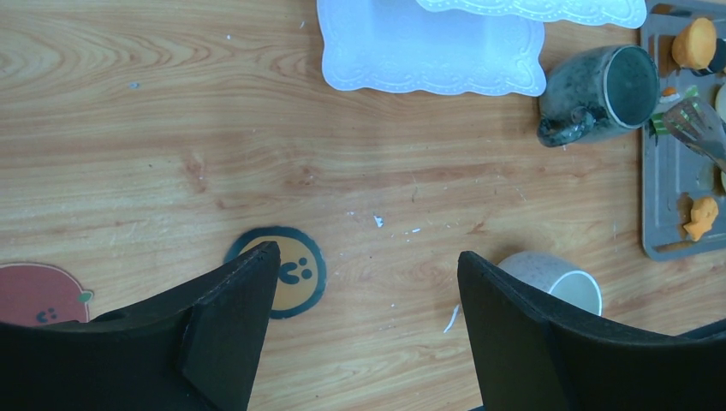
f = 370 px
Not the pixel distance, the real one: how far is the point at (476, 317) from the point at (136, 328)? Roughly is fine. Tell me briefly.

It comes to 10 cm.

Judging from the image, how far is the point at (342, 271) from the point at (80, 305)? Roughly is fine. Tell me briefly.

It comes to 21 cm.

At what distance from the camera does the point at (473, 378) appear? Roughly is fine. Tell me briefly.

41 cm.

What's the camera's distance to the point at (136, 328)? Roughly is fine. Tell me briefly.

Roughly 6 cm.

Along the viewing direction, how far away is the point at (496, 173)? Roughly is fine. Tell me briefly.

41 cm from the camera.

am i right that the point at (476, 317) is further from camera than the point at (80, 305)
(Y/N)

N.

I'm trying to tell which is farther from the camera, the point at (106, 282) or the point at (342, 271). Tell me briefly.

The point at (342, 271) is further away.

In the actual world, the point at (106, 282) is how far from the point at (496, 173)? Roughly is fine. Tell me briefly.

roughly 38 cm

